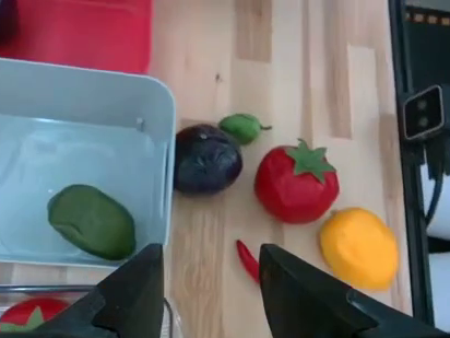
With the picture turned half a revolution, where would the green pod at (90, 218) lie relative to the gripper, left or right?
right
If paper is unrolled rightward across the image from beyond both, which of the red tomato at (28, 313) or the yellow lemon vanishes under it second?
the yellow lemon
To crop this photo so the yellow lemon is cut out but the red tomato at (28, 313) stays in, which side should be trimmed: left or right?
right
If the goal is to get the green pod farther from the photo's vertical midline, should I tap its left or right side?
right
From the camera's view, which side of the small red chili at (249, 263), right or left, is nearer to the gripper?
left
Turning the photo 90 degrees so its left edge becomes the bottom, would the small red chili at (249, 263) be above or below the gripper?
above
